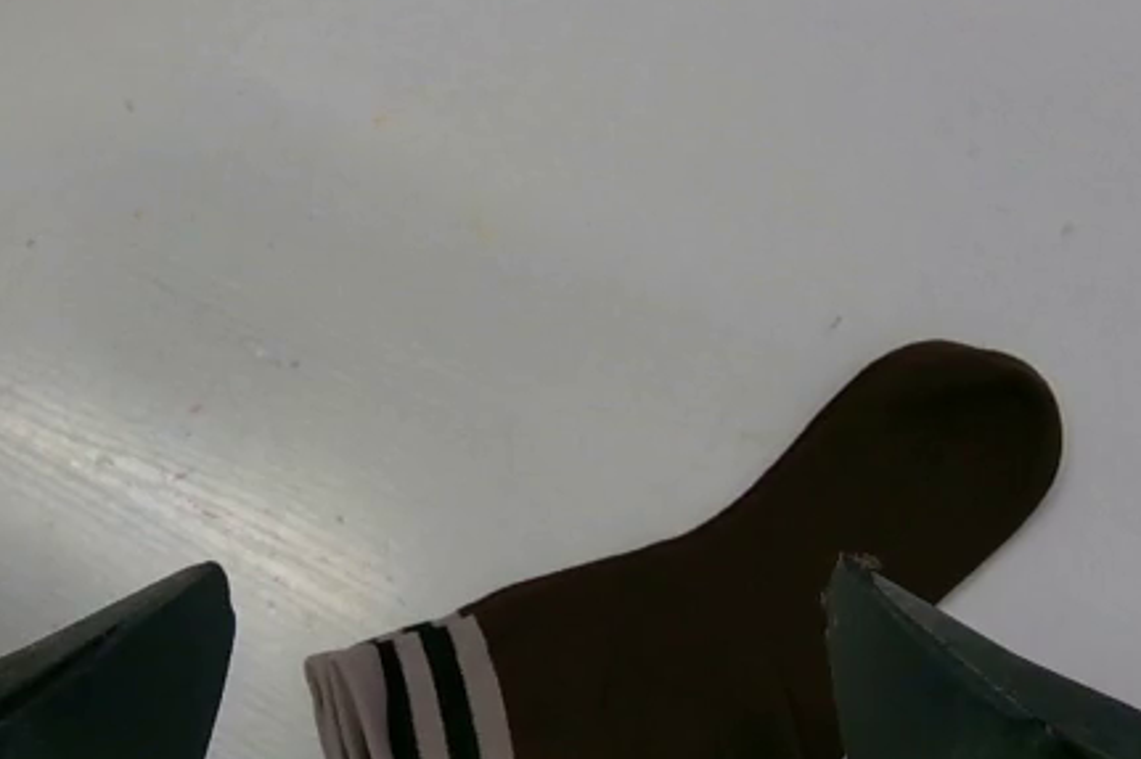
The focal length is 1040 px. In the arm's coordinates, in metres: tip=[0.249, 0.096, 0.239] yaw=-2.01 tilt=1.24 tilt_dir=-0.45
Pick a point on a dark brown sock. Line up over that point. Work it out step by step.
Dark brown sock: at (596, 683)
Where the gripper would land: (523, 742)
Error right in the picture: about 0.026 m
Error up in the picture: about 0.021 m
Picture right, in the arm's axes = (cos(yaw), sin(yaw)) = (cos(-2.01), sin(-2.01)) = (-0.425, -0.905)
Picture up, in the arm's axes = (-sin(yaw), cos(yaw)) = (0.905, -0.425)
Move = error right * picture right + error up * picture up = 0.026 * (-0.425, -0.905) + 0.021 * (0.905, -0.425) = (0.008, -0.032) m
Goal = tip + move = (0.249, 0.096) + (0.008, -0.032) = (0.257, 0.064) m
Distance to move = sqrt(0.008^2 + (-0.032)^2) = 0.033 m
Lined up to begin with (within 0.02 m)? 0.033 >= 0.02, so no
